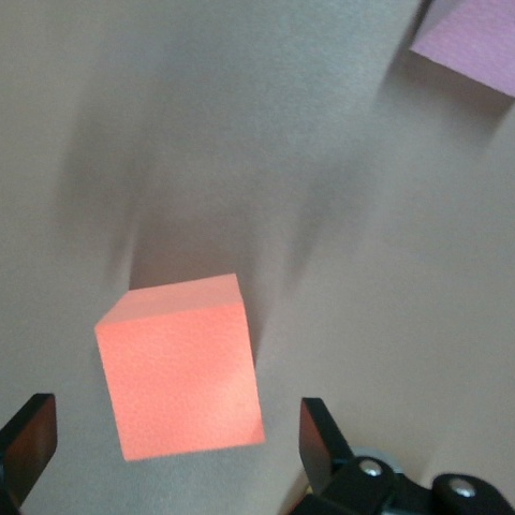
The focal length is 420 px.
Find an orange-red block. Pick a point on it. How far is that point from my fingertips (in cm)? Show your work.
Where the fingertips would meet: pixel (178, 419), depth ≈ 16.4 cm
Orange-red block: pixel (181, 369), depth ≈ 16.6 cm
Ahead = object depth - fingertip depth = 16.6 - 16.4 = 0.2 cm
Right of the fingertips ≈ 0.1 cm
Down from the fingertips ≈ -1.9 cm
Total distance = √(ahead² + right² + down²) = √(0.2² + 0.1² + (-1.9)²) = 1.9 cm
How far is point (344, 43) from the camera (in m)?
0.202
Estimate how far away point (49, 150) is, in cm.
21.6
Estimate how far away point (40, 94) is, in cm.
21.2
